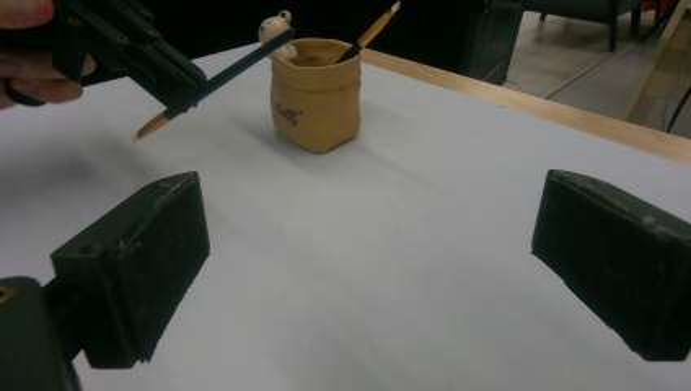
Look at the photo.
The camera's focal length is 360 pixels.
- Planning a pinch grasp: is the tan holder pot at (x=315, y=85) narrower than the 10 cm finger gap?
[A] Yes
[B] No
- A
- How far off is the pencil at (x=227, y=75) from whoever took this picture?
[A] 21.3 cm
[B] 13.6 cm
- A
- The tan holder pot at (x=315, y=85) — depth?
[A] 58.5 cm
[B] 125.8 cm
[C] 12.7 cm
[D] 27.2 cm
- D
